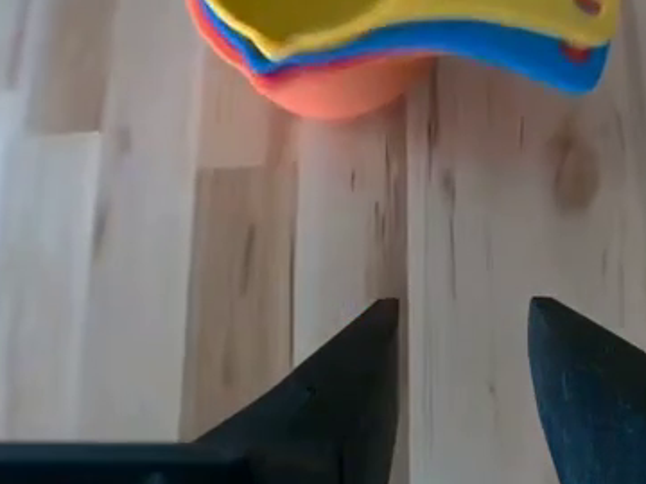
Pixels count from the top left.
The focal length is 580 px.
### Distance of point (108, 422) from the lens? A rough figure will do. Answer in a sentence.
The camera is separated from point (108, 422) by 24 centimeters.

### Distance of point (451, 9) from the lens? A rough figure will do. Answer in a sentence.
The camera is separated from point (451, 9) by 17 centimeters.

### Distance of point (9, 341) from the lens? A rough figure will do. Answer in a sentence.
The camera is separated from point (9, 341) by 26 centimeters.

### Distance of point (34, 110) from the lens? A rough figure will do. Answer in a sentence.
The camera is separated from point (34, 110) by 28 centimeters.

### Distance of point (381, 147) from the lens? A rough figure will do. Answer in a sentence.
The camera is separated from point (381, 147) by 23 centimeters.

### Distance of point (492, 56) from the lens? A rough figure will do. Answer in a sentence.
The camera is separated from point (492, 56) by 17 centimeters.

